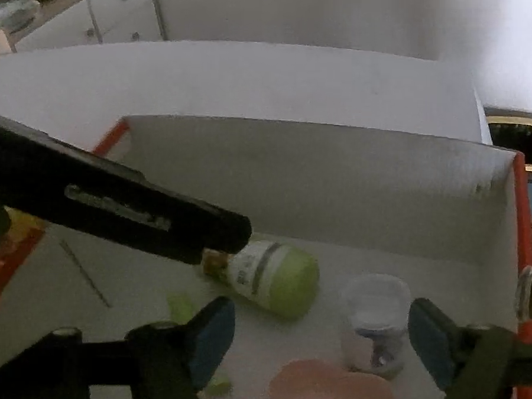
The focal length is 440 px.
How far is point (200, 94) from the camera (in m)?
0.498
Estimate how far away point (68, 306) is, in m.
0.244
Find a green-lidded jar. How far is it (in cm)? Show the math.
Pixel: (278, 276)
Endpoints: (247, 298), (278, 242)
Apparent size = sqrt((278 - 247)^2 + (298 - 242)^2) = 64 px
Real size: about 4.0 cm
Depth = focal length * real size / apparent size = 440 * 4.0 / 64 = 27.5 cm
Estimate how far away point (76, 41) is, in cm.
92.5
